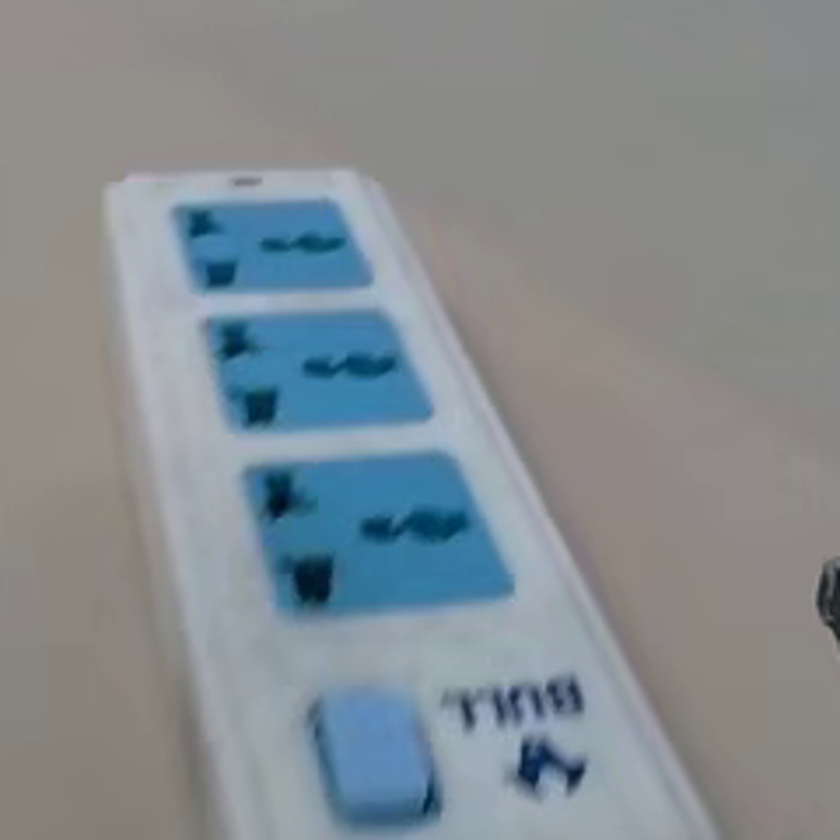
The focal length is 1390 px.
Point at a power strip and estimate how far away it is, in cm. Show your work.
Position in the image: (369, 565)
Opposite edges: (182, 661), (585, 589)
Apparent span = √((585 - 182)² + (661 - 589)²) = 409 px
Physical span ≈ 5.5 cm
Distance from the camera = focal length · physical span / apparent span = 1390 · 5.5 / 409 = 18.7 cm
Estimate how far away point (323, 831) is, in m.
0.153
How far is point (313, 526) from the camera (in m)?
0.194
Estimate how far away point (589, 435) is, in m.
0.274
